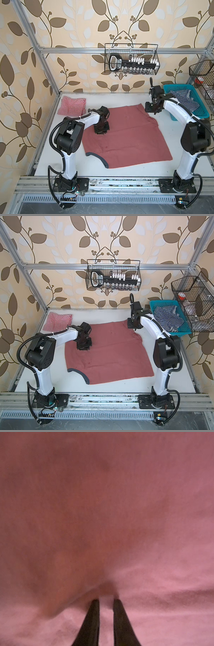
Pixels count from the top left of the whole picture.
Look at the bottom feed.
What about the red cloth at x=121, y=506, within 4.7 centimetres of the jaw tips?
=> no
